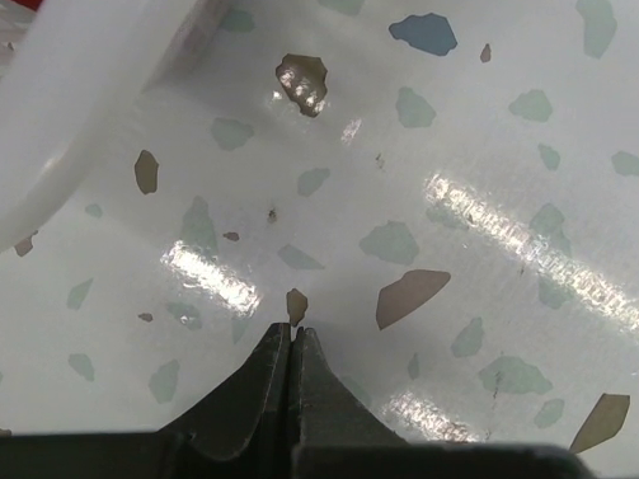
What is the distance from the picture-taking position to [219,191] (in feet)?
0.527

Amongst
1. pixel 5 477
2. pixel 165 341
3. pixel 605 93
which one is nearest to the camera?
pixel 5 477

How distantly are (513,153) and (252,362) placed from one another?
3.89 inches

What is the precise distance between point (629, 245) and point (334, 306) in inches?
3.61

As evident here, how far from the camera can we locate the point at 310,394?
9.1cm

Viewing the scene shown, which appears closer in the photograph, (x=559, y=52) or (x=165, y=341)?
(x=559, y=52)

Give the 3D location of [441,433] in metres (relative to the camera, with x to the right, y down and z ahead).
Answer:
(0.040, 0.065, 0.162)

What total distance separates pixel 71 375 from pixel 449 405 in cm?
13.2

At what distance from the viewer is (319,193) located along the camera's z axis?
15.7 cm

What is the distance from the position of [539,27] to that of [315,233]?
0.293 feet

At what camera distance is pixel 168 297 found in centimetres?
16.7

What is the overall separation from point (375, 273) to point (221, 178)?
0.058 metres

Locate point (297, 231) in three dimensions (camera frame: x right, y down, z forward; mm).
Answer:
(-7, -2, 159)

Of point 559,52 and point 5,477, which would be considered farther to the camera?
point 559,52

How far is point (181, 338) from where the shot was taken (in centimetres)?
16.9

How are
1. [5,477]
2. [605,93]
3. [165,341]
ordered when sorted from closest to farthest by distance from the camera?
[5,477], [605,93], [165,341]

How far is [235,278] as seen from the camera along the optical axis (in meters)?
0.164

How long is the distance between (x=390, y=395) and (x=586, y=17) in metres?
0.128

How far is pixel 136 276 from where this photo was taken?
0.550ft

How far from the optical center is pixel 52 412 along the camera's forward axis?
0.178 metres

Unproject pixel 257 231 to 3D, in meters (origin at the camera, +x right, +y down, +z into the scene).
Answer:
(-0.020, -0.002, 0.161)

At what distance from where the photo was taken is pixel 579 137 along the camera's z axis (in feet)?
0.479

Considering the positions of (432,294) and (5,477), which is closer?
(5,477)
